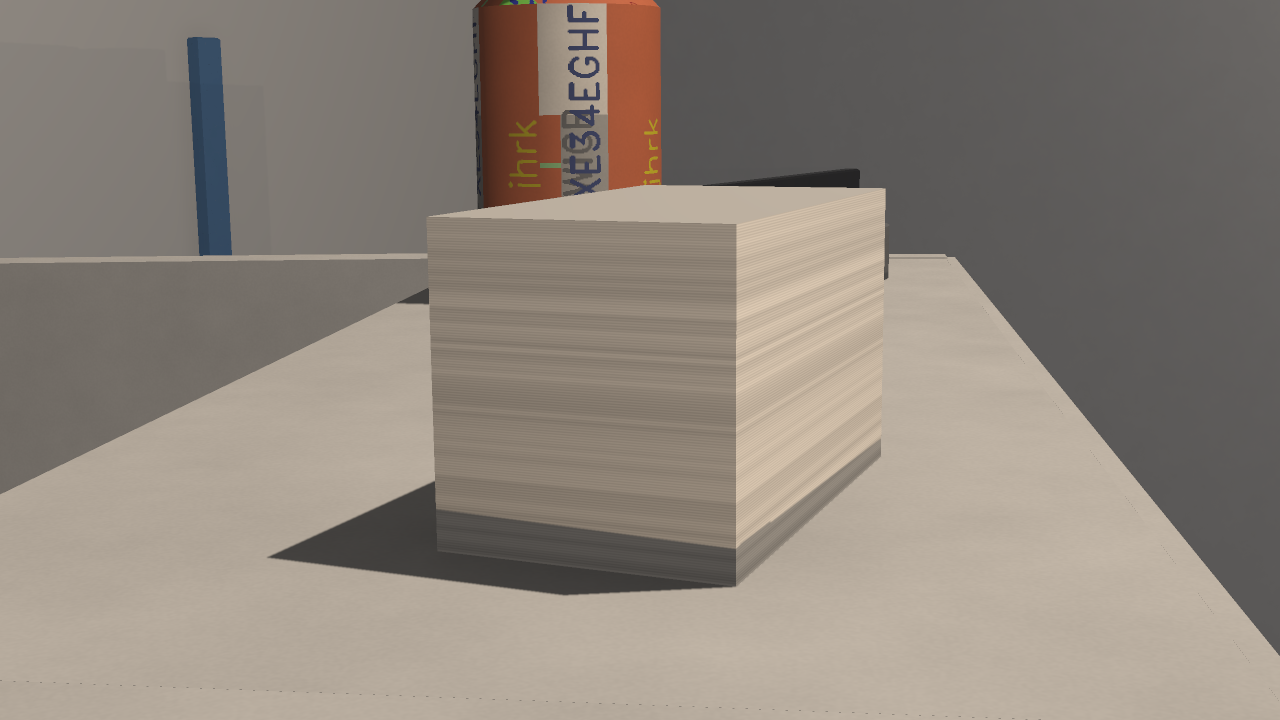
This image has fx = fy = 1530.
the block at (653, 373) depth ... 206 mm
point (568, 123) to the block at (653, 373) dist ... 280 mm
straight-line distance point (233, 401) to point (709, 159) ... 3465 mm
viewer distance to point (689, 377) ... 204 mm
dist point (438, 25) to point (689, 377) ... 3395 mm
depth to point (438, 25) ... 3479 mm
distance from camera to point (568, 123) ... 475 mm
